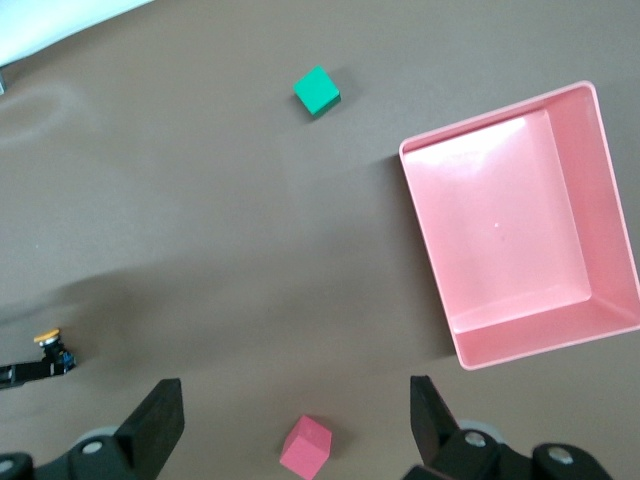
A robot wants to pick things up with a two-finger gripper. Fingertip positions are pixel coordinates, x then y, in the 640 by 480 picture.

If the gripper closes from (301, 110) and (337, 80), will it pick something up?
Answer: Yes

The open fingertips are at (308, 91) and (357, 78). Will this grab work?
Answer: No

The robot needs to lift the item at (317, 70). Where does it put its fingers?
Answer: [[299, 109], [337, 79]]

